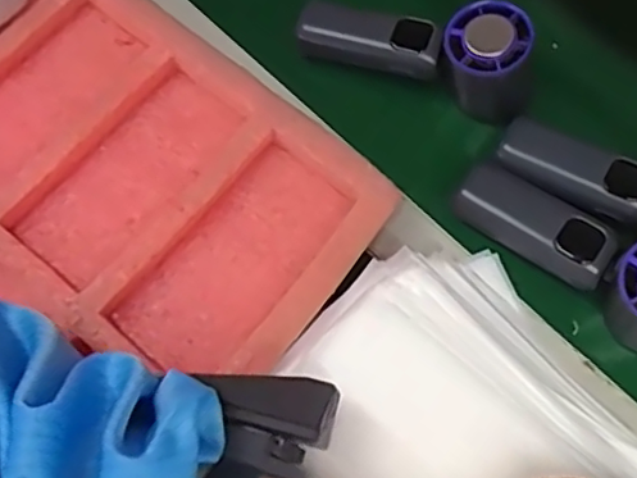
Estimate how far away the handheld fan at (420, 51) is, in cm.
46.8
